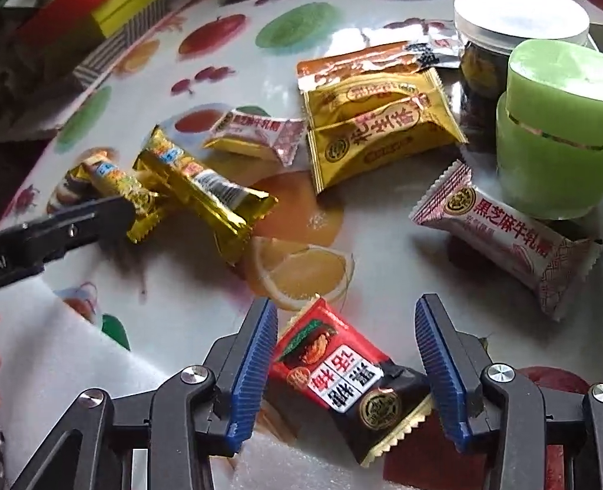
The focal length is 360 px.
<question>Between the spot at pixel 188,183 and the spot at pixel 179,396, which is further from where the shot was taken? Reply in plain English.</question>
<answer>The spot at pixel 188,183 is further.</answer>
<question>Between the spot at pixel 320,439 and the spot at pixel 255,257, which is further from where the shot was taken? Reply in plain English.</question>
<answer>The spot at pixel 255,257 is further.</answer>
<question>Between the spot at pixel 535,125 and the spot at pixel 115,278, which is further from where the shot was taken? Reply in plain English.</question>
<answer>The spot at pixel 115,278 is further.</answer>
